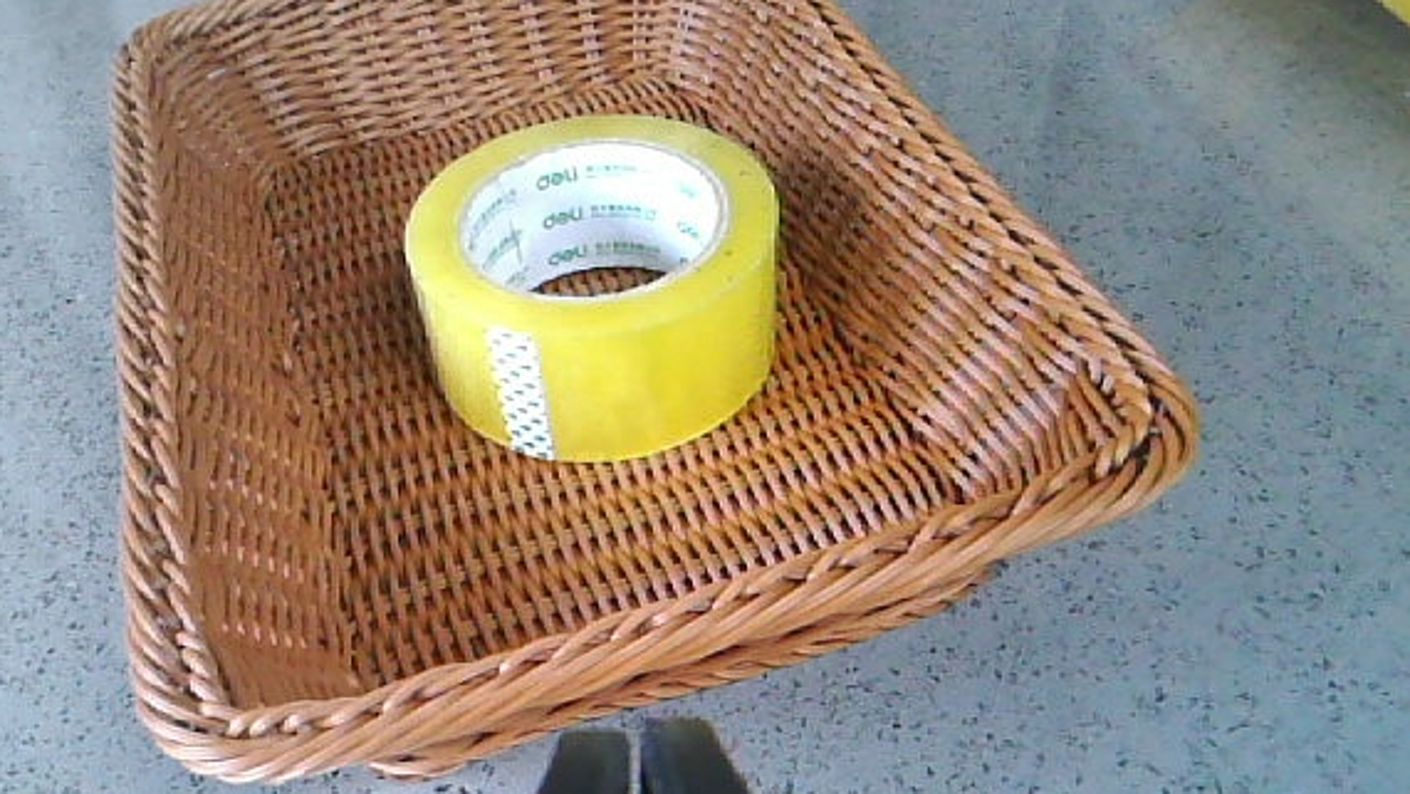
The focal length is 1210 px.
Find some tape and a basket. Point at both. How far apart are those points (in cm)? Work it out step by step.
Tape: at (602, 377), depth: about 33.0 cm
Basket: at (367, 584), depth: about 32.8 cm
Difference across the image: about 8.5 cm
Depth difference = 33.0 - 32.8 = 0.2 cm
Distance = sqrt(difference across the image^2 + depth difference^2) = sqrt(8.5^2 + 0.2^2) = 8.5 cm
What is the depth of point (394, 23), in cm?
46.5
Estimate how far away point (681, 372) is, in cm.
33.5
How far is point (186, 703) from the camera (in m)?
0.243
